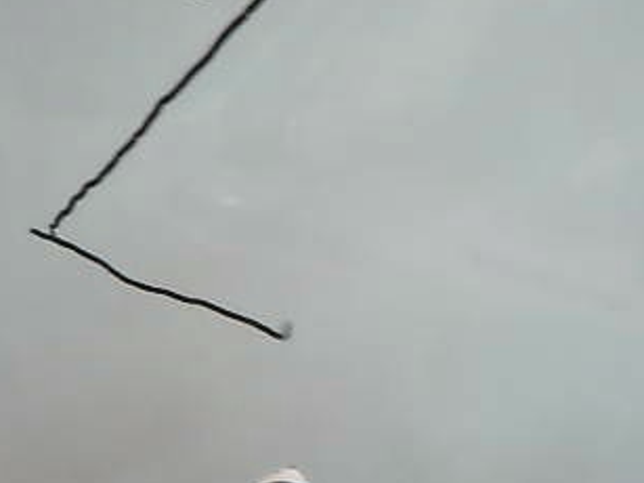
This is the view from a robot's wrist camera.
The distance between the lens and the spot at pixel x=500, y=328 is 10.3 in.
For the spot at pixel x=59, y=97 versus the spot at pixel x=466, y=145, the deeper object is the spot at pixel x=59, y=97.
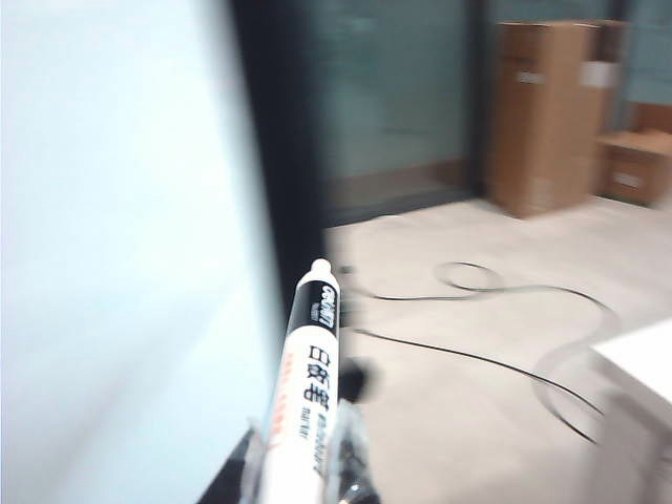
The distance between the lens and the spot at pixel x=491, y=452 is 50.3 in.
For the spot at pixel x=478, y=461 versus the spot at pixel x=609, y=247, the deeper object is the spot at pixel x=609, y=247.
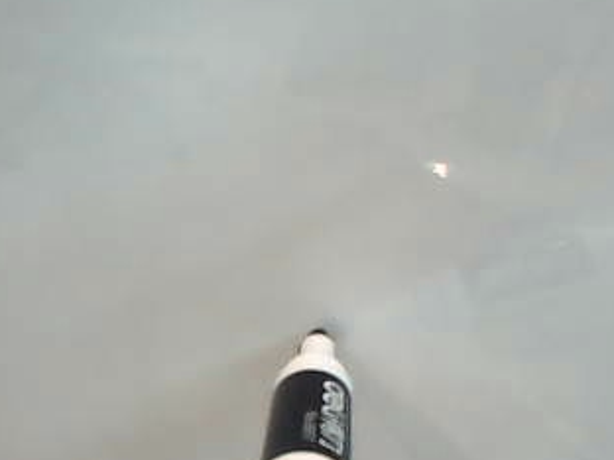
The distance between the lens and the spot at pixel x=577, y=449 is 6.0 in.
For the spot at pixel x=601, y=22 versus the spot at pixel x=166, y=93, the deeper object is the spot at pixel x=166, y=93.
